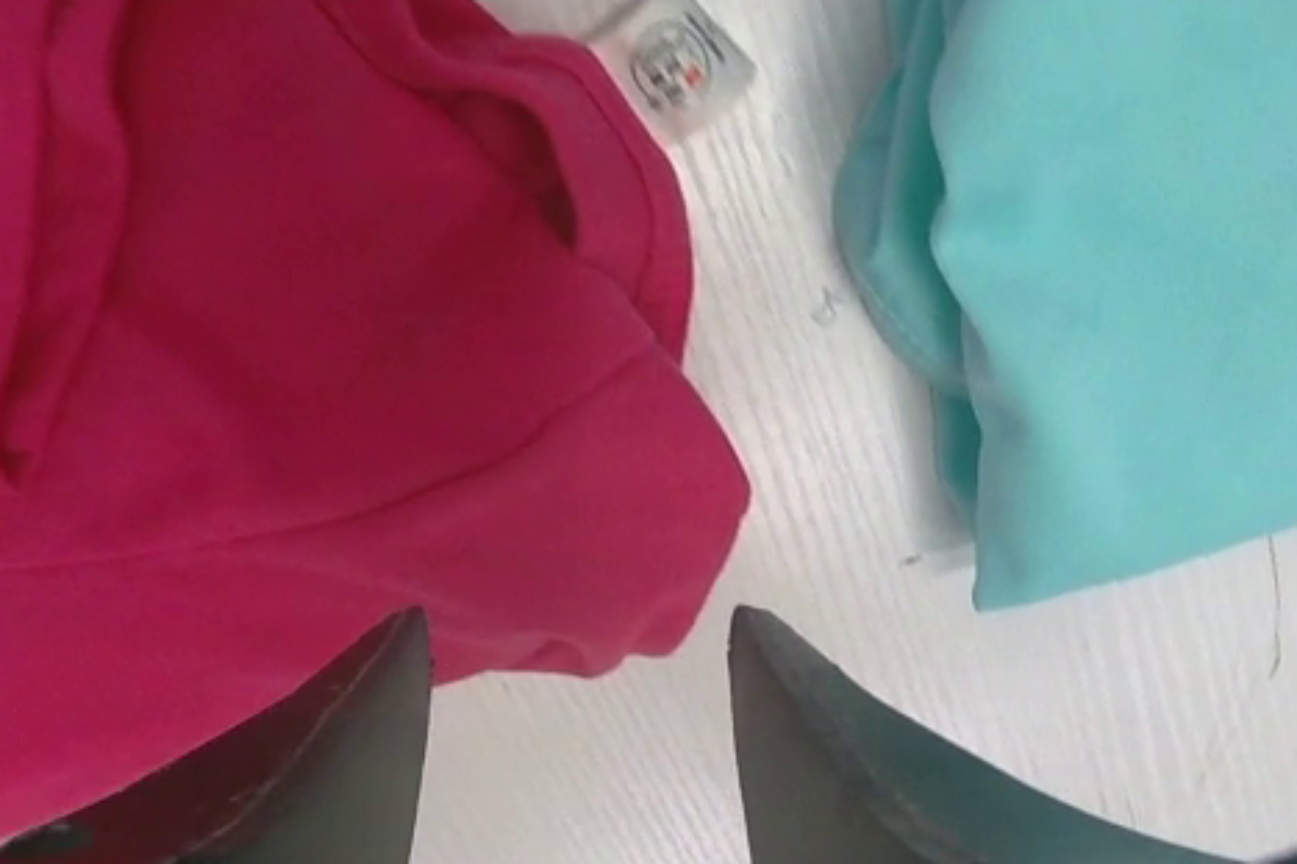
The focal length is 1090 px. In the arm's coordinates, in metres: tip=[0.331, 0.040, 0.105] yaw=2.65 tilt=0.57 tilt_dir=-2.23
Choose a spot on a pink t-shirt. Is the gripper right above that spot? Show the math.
Pink t-shirt: at (190, 304)
Where the gripper would land: (546, 492)
Offset right in the picture ≈ -0.067 m
Offset up in the picture ≈ 0.036 m
Picture right, in the arm's axes = (cos(yaw), sin(yaw)) = (cos(2.65), sin(2.65)) = (-0.882, 0.472)
Picture up, in the arm's axes = (-sin(yaw), cos(yaw)) = (-0.472, -0.882)
Move = offset right × picture right + offset up × picture up = -0.067 × (-0.882, 0.472) + 0.036 × (-0.472, -0.882) = (0.042, -0.063) m
New position = tip + move = (0.331, 0.040) + (0.042, -0.063) = (0.373, -0.023) m
Distance to move = √(0.042² + (-0.063)²) = 0.076 m
Lined up (within 0.02 m)? 0.076 ≥ 0.02, so no
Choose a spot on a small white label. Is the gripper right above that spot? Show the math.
Small white label: at (679, 68)
Where the gripper would land: (546, 492)
Offset right in the picture ≈ 0.029 m
Offset up in the picture ≈ 0.078 m
Picture right, in the arm's axes = (cos(yaw), sin(yaw)) = (cos(2.65), sin(2.65)) = (-0.882, 0.472)
Picture up, in the arm's axes = (-sin(yaw), cos(yaw)) = (-0.472, -0.882)
Move = offset right × picture right + offset up × picture up = 0.029 × (-0.882, 0.472) + 0.078 × (-0.472, -0.882) = (-0.062, -0.055) m
New position = tip + move = (0.331, 0.040) + (-0.062, -0.055) = (0.269, -0.015) m
Distance to move = √((-0.062)² + (-0.055)²) = 0.083 m
Lined up (within 0.02 m)? 0.083 ≥ 0.02, so no
